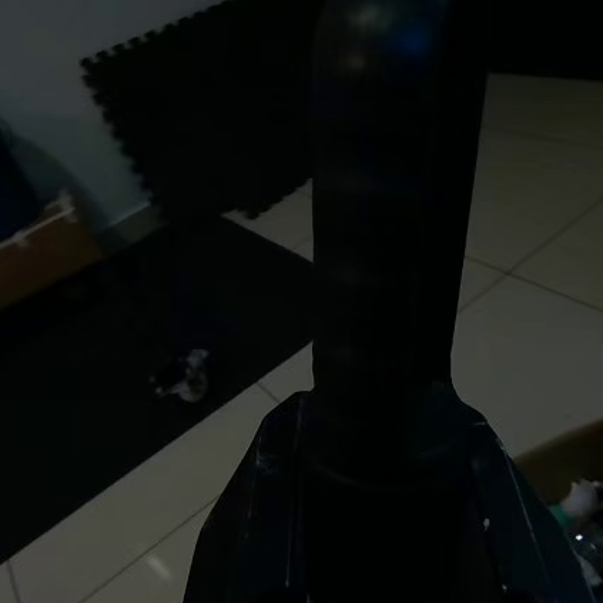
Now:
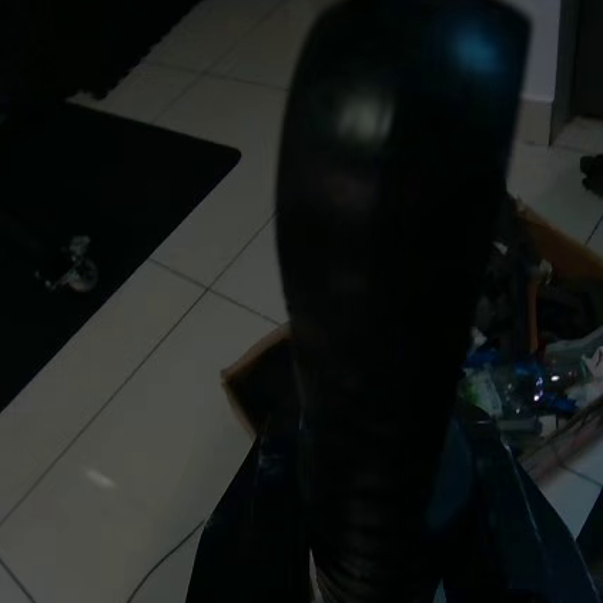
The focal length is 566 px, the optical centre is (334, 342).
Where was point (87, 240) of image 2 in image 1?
[205, 354]
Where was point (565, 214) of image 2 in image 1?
out of view
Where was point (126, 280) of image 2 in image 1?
[231, 400]
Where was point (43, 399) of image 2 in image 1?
[124, 506]
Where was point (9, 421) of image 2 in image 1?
[87, 519]
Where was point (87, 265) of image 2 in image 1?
[199, 379]
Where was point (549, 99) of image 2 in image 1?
out of view
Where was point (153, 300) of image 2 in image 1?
[251, 428]
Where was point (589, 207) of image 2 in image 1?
out of view
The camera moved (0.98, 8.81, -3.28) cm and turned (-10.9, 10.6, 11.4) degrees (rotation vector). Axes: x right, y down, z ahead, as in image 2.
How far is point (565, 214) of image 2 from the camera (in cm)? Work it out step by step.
Match in image 1: out of view, so can't triangulate
Depth: about 90.1 cm
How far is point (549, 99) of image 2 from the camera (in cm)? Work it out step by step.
Match in image 1: out of view, so can't triangulate
Depth: about 92.3 cm
